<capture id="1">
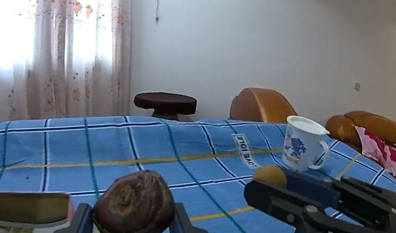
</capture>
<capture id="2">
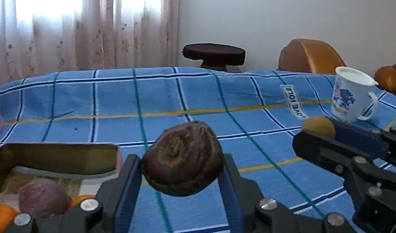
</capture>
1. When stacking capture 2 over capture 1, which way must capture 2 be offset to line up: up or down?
Down
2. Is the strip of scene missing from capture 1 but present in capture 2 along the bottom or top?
Bottom
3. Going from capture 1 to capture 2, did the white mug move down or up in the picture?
Up
